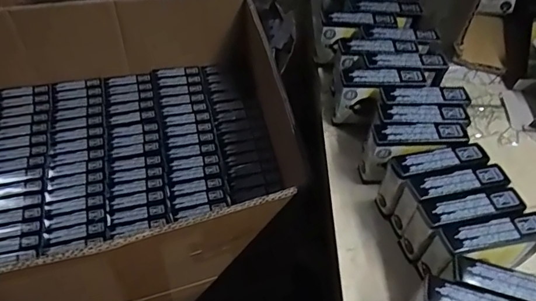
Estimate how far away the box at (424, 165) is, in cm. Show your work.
Endpoints: (375, 202), (480, 145)
Actual size ≈ 9.3 cm
Size in pixels = √((480 - 375)² + (202 - 145)²) = 119 px
Focal length ≈ 450 px
Depth = focal length × actual size / size in pixels = 450 × 9.3 / 119 = 35.2 cm
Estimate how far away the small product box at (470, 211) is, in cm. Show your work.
Endpoints: (400, 242), (513, 188)
Actual size ≈ 9.1 cm
Size in pixels = √((513 - 400)² + (242 - 188)²) = 125 px
Depth = focal length × actual size / size in pixels = 450 × 9.1 / 125 = 32.8 cm
